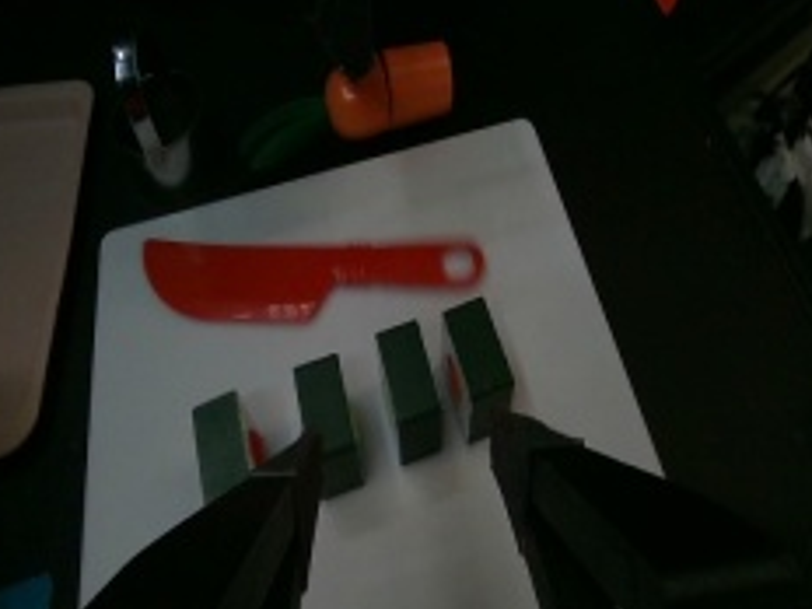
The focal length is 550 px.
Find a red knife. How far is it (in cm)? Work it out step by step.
Pixel: (299, 274)
Opposite edges: (152, 281), (481, 281)
Span in pixels = 481 - 152 = 329 px
Actual span ≈ 18.8 cm
Distance from the camera = focal length * actual span / span in pixels = 550 * 18.8 / 329 = 31.4 cm
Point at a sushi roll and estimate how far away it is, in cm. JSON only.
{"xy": [330, 414], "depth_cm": 23.7}
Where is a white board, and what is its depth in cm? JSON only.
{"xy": [614, 362], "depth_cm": 28.5}
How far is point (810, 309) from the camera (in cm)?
29.1
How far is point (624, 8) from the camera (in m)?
0.384
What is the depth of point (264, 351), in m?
0.298
